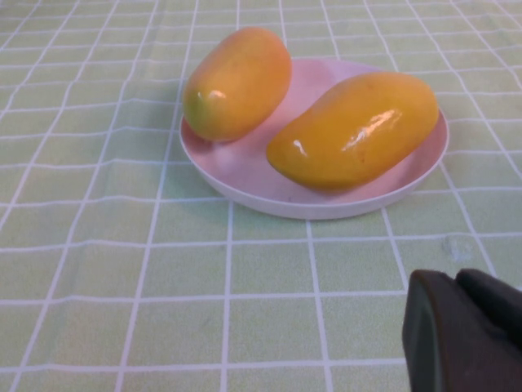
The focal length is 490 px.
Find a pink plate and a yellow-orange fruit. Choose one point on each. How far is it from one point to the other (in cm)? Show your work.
Pink plate: pixel (236, 169), depth ≈ 34.0 cm
Yellow-orange fruit: pixel (240, 83), depth ≈ 31.3 cm
Offset across the image ≈ 5.3 cm
Depth offset = 34.0 - 31.3 = 2.7 cm
Total distance = sqrt(offset across the image^2 + depth offset^2) = sqrt(5.3^2 + 2.7^2) = 5.9 cm
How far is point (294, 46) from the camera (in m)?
0.49
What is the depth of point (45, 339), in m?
0.25
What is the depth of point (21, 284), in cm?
27.5
